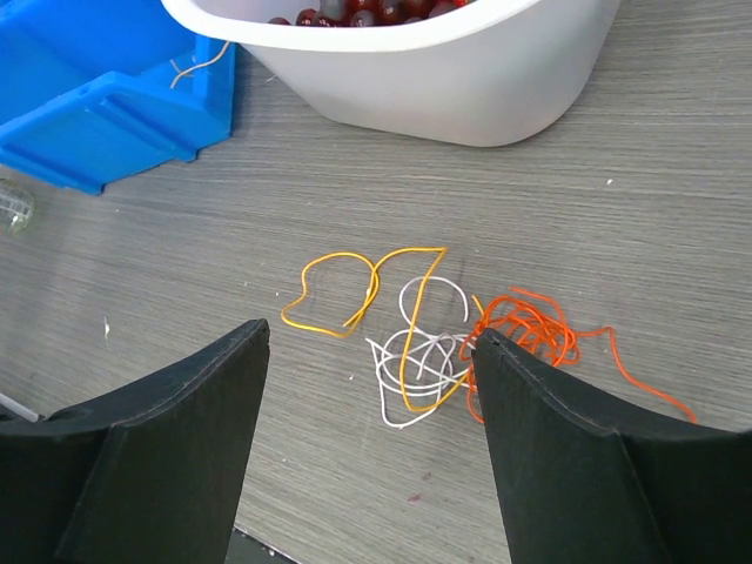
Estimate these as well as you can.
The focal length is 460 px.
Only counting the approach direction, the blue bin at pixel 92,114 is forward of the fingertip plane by 25cm.
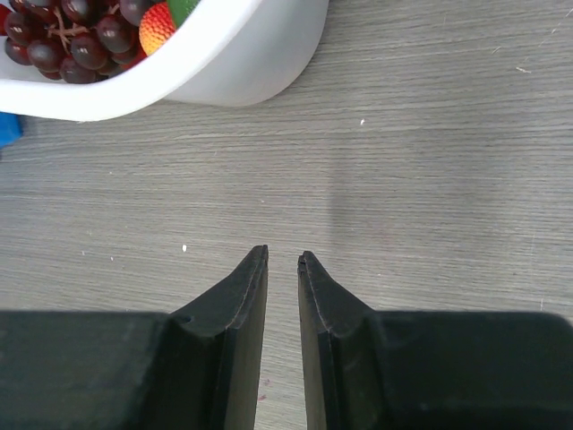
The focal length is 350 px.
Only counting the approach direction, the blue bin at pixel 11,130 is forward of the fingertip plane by 17cm.
